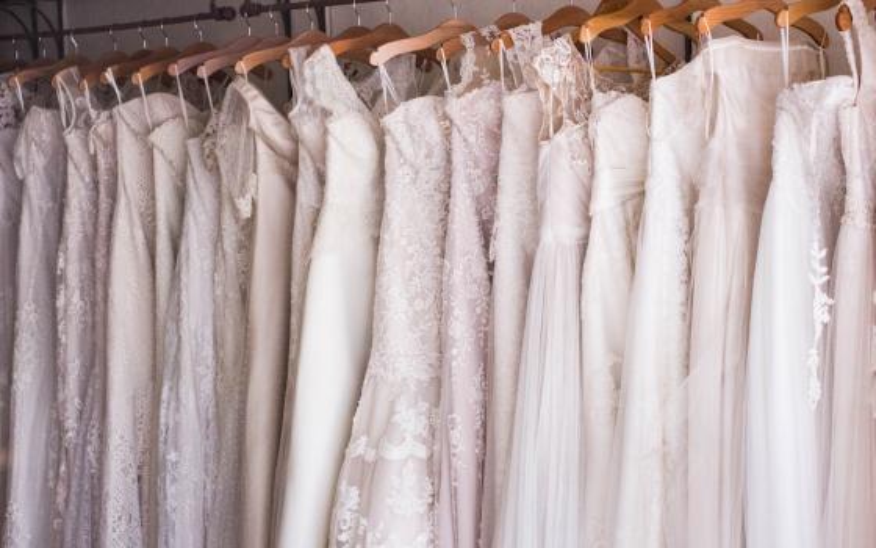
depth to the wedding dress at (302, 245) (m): 4.07
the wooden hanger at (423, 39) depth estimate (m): 3.98
